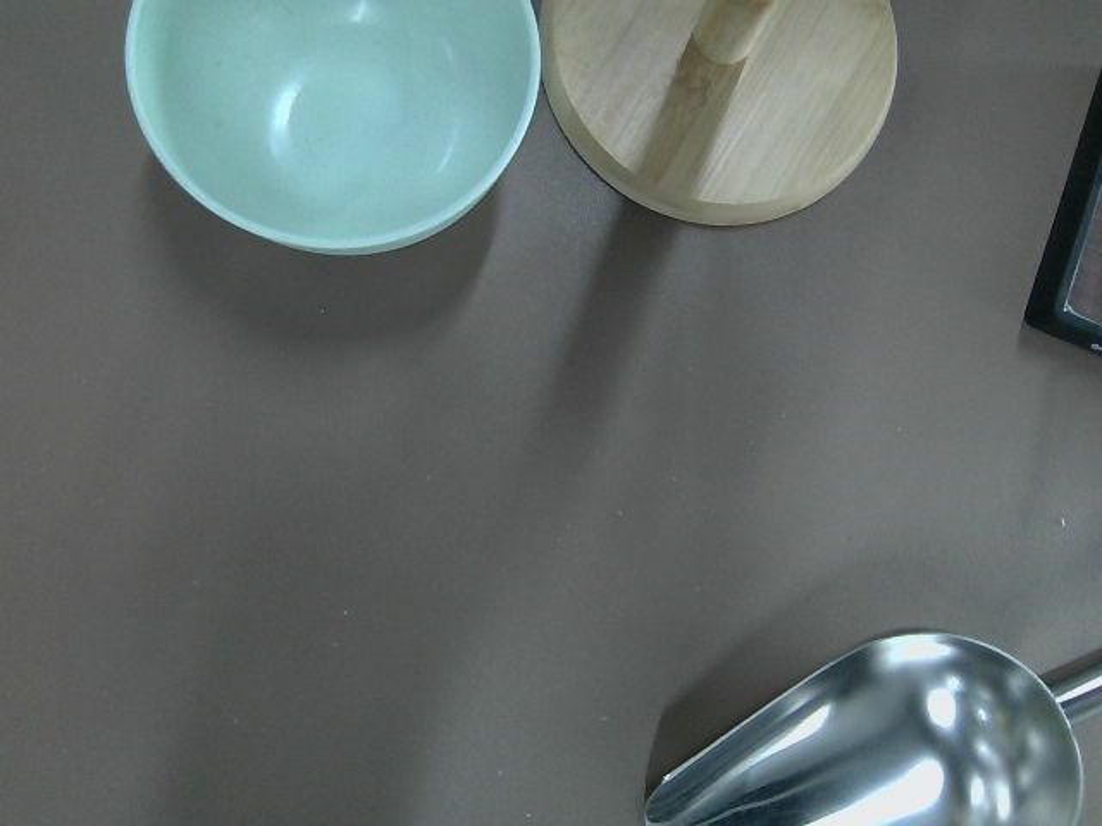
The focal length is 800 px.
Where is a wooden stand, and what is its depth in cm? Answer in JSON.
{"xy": [720, 110], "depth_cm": 32.2}
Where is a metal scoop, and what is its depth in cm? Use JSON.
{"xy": [923, 730], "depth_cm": 28.5}
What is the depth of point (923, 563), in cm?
32.1
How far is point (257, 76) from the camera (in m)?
0.30
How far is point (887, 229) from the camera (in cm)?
33.4
